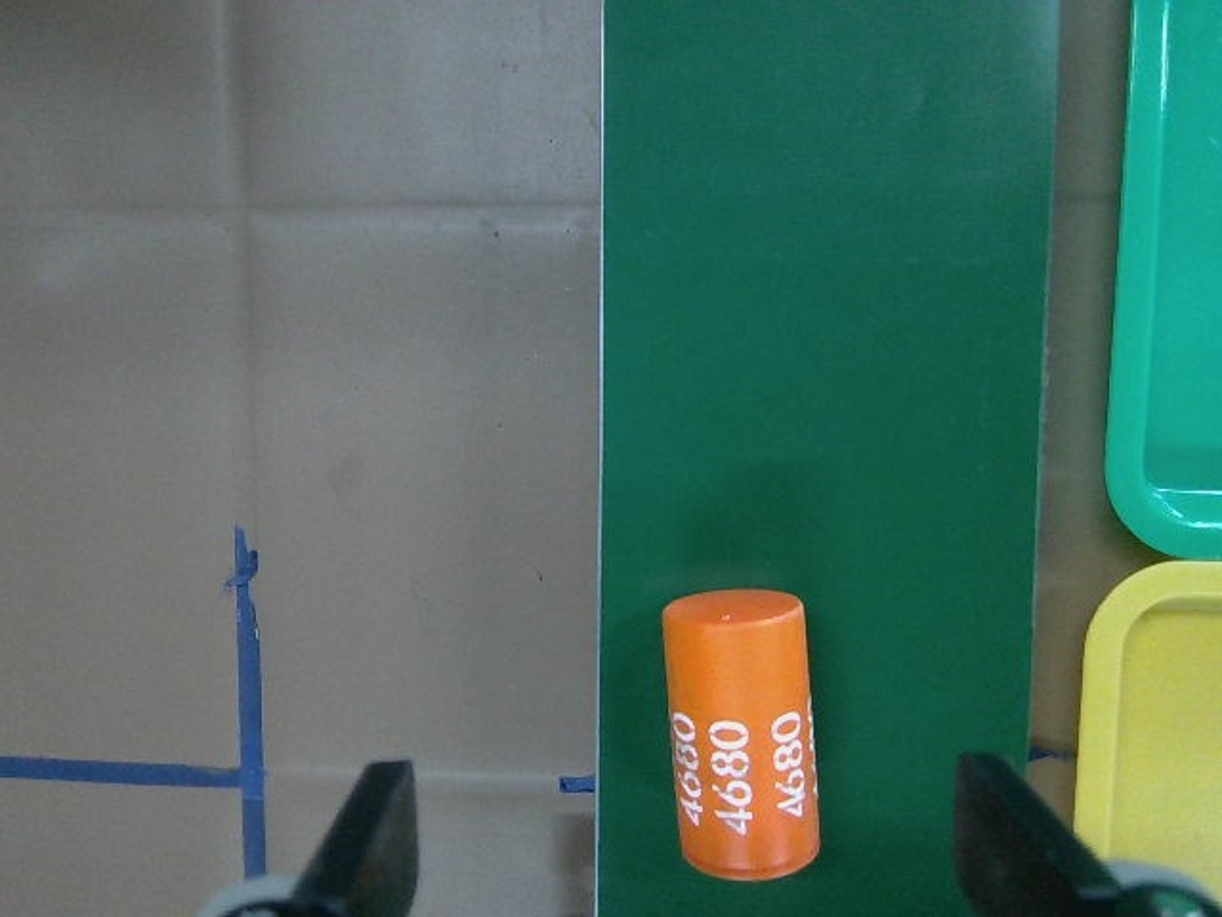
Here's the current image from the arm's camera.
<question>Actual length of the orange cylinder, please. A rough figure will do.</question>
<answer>About 3 in.</answer>
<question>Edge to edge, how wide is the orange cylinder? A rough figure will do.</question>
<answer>About 2 in.</answer>
